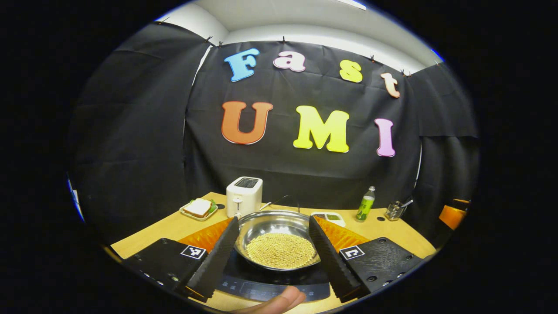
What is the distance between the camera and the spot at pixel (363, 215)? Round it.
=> 20 inches
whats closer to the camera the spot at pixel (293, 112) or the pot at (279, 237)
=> The pot at (279, 237)
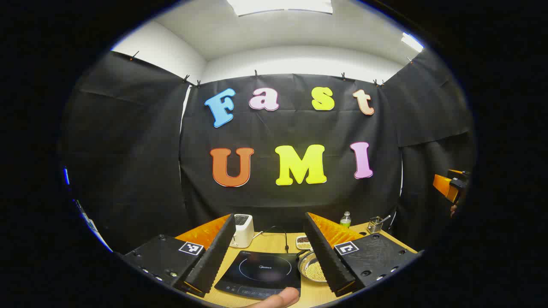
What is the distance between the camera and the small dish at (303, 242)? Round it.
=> 24 inches
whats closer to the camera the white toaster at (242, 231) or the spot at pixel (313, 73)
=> The white toaster at (242, 231)
